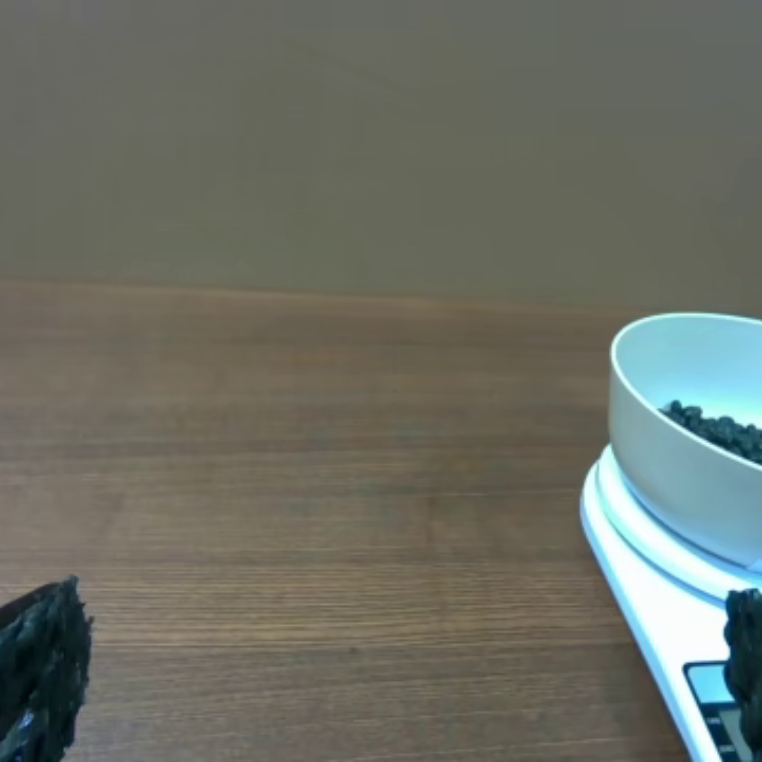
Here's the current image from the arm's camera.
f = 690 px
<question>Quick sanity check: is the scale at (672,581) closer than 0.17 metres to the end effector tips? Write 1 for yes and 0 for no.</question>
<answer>0</answer>
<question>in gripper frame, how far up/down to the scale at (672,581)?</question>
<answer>0.147 metres down</answer>
